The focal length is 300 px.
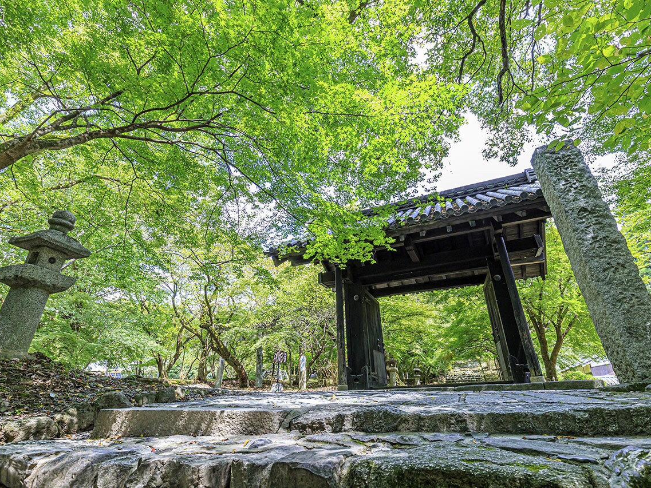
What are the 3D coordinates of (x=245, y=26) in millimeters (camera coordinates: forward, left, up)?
(3163, 844, 2305)

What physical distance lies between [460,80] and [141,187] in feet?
24.0

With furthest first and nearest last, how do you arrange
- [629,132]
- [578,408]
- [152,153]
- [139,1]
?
[152,153]
[139,1]
[629,132]
[578,408]

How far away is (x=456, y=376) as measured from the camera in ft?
61.1

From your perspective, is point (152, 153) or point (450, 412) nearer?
point (450, 412)

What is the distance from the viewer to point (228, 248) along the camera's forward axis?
8.04 m

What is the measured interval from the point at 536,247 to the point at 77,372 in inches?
344

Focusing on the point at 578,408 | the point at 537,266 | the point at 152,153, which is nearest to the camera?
the point at 578,408

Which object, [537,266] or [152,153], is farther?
[537,266]

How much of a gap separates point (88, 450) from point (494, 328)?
656 cm

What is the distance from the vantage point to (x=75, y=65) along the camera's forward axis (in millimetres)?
3908

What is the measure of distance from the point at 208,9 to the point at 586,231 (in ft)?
15.6

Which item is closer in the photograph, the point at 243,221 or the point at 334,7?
the point at 334,7

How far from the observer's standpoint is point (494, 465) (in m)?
1.14

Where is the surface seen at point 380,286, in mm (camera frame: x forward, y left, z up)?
(7418, -1348, -1059)

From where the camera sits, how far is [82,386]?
174 inches

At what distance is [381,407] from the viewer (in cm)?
206

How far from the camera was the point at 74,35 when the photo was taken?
4.02 m

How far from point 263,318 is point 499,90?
10976 mm

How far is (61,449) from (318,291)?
1083 cm

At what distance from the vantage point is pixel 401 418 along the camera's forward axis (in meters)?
1.94

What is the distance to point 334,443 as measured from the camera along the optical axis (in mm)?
1696

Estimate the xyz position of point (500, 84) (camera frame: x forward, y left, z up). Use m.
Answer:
(5.85, -3.37, 3.09)
